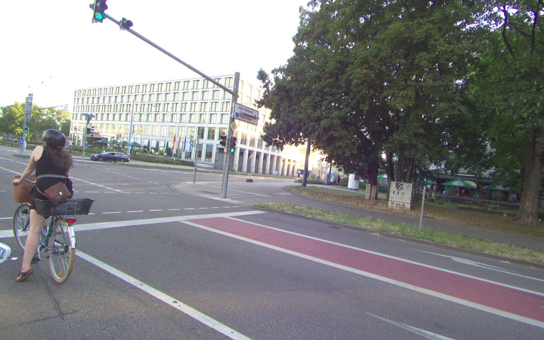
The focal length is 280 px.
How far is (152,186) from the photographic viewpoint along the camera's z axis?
16322 millimetres

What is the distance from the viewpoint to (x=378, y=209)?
1566 cm

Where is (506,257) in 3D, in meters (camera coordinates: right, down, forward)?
(6.64, 2.20, 7.94)

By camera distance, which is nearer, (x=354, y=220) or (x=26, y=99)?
(x=354, y=220)

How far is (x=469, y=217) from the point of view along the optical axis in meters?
15.4

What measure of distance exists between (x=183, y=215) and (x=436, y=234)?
30.3 feet

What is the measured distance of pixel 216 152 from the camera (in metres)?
70.5

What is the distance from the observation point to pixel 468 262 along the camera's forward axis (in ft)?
23.5

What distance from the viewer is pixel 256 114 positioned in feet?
50.7

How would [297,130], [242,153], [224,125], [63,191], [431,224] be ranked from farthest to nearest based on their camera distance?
[242,153] > [224,125] > [297,130] > [431,224] > [63,191]

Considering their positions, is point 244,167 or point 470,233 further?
point 244,167

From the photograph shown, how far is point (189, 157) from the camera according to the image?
66820 millimetres

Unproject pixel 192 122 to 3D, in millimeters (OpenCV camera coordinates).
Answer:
(-21889, -14362, 75456)

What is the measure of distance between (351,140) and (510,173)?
14.7 m

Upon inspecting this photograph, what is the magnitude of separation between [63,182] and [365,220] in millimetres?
11279

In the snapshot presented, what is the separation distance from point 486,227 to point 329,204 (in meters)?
7.59

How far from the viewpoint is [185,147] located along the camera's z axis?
67.4 metres

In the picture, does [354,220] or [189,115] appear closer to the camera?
[354,220]

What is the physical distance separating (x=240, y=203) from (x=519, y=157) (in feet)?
49.9

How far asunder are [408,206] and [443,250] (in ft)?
24.3

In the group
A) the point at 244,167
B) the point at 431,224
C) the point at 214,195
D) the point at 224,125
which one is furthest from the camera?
the point at 244,167

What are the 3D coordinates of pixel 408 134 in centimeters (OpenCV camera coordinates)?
(608, -186, 1250)

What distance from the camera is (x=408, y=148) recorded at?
47.3 feet
